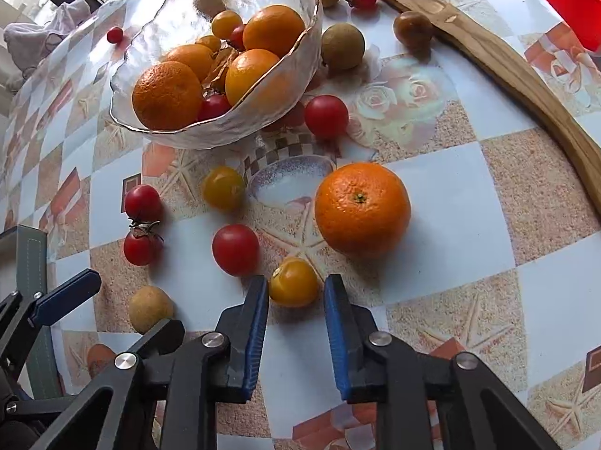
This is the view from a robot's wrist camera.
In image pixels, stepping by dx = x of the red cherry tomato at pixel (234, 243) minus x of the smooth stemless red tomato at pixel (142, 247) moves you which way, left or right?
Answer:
Right
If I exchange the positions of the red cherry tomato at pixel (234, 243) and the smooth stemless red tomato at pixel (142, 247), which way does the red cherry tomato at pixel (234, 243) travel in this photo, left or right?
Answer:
Left
